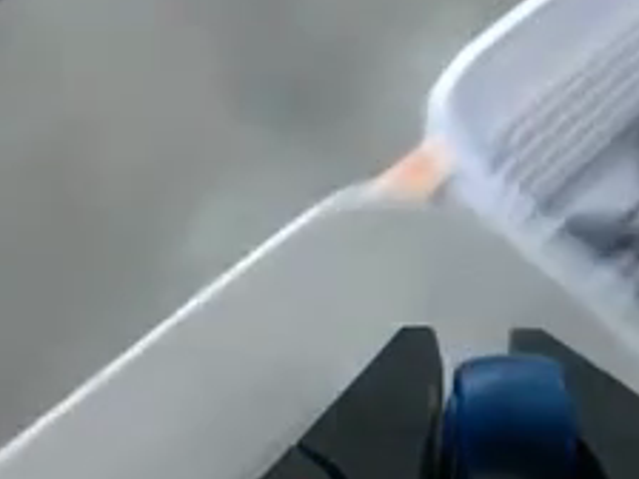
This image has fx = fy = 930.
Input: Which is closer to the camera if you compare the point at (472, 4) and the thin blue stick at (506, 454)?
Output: The thin blue stick at (506, 454) is closer to the camera.
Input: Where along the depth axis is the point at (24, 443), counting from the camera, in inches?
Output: Depth: 6.3 inches.
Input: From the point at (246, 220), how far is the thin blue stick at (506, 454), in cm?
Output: I'd say 127.1 centimetres.
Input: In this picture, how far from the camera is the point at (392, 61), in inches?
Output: Depth: 57.8 inches.
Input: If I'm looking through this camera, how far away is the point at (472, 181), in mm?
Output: 173 millimetres, roughly.
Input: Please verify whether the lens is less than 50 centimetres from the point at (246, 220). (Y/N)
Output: N
